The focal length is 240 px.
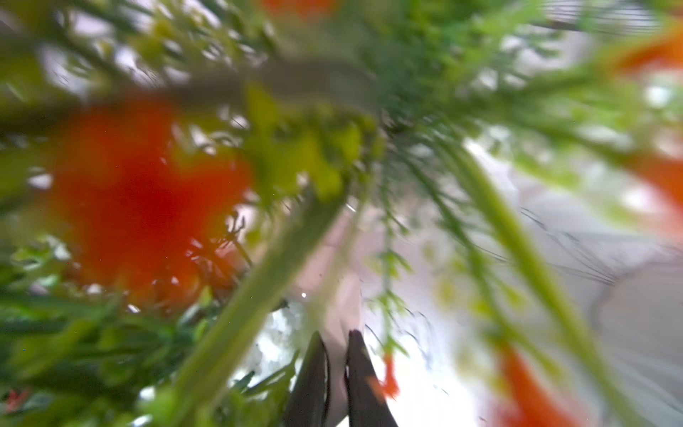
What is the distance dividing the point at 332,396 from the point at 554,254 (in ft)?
0.553

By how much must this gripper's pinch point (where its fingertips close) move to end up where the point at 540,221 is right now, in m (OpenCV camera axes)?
(0.137, -0.043, 0.065)

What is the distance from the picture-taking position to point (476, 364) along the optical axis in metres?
0.157

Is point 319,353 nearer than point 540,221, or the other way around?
point 319,353

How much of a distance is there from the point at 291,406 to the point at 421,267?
0.125 metres

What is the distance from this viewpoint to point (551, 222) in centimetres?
16.0

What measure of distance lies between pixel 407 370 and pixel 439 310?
0.043 metres

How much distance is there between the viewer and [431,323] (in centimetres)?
16.2

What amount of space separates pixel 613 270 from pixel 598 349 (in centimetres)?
4.8

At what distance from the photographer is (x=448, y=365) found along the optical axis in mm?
158

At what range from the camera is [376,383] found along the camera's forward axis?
69 mm

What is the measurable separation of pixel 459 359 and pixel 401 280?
0.195 feet

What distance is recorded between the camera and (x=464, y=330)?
0.523ft

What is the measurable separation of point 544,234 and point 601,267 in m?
0.038

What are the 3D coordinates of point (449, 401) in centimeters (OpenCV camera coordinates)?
(7.4, 11.7, 15.6)

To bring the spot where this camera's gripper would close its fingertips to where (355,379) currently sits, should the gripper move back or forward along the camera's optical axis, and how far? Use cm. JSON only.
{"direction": "back", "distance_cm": 2.5}

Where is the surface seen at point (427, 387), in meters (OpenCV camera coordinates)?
(0.061, 0.110, 0.158)

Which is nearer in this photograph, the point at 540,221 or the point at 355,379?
the point at 355,379

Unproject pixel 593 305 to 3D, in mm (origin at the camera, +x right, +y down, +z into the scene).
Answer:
(165, 57, 153)

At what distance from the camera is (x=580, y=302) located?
6.09 inches

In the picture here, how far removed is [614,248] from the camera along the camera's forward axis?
15.6cm

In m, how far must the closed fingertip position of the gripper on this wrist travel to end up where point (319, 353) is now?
0.016

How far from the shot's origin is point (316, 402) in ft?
0.207
